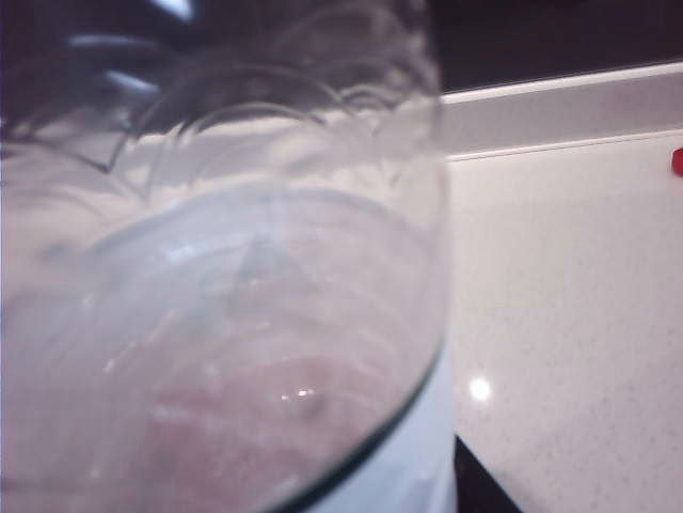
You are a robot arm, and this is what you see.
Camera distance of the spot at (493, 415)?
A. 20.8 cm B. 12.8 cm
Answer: A. 20.8 cm
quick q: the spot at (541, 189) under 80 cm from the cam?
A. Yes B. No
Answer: A. Yes
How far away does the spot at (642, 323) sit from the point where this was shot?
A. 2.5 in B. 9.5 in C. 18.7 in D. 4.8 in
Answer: B. 9.5 in
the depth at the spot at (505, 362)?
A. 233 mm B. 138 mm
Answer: A. 233 mm
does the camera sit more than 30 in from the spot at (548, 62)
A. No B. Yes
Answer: A. No
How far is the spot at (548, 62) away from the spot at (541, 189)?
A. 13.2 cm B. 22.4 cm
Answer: A. 13.2 cm
